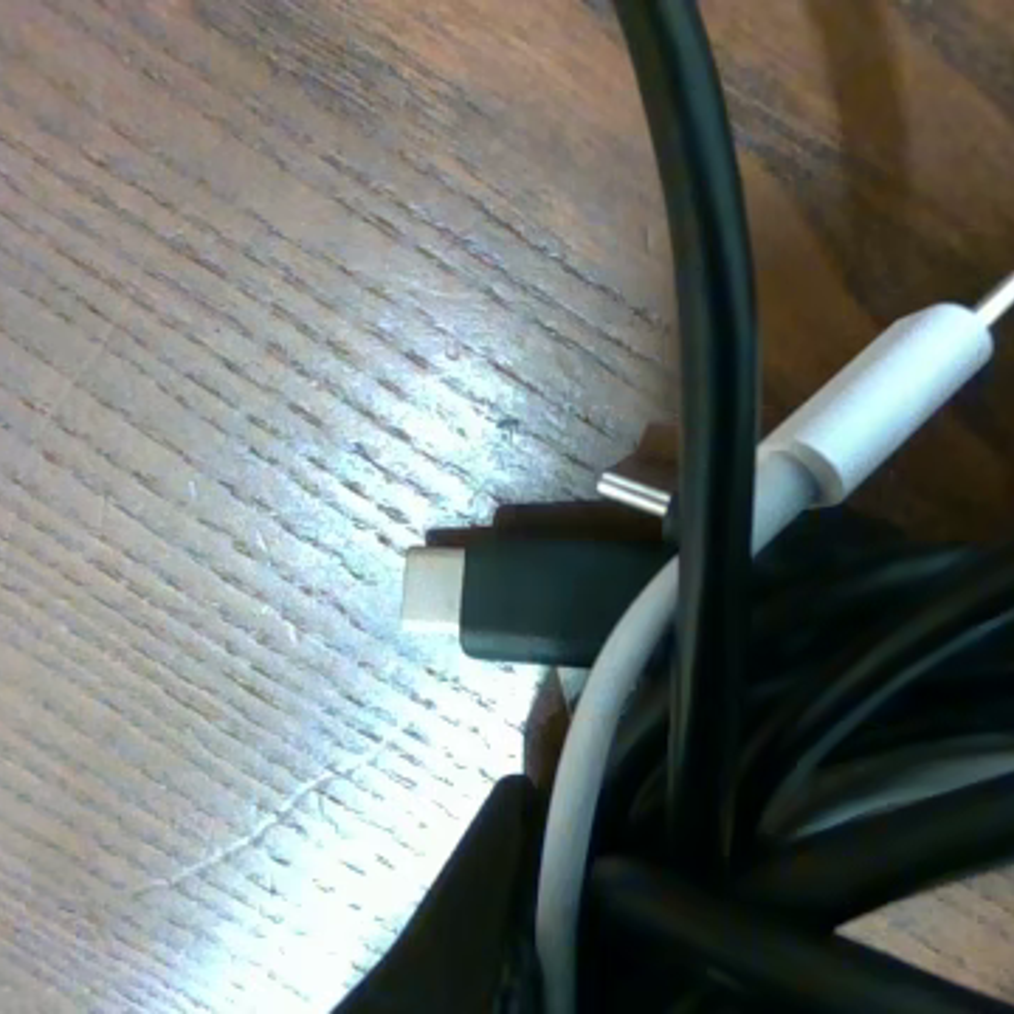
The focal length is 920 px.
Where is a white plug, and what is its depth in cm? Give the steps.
Position in the image: (846, 432)
Edge pixels: (805, 469), (1007, 276)
Span in pixels = sqrt((1007 - 805)^2 + (469 - 276)^2) = 279 px
Physical span ≈ 2.3 cm
Depth = focal length * physical span / span in pixels = 920 * 2.3 / 279 = 7.6 cm
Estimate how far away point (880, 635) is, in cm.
7.5
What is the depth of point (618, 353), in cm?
8.1
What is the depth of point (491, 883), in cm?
6.5
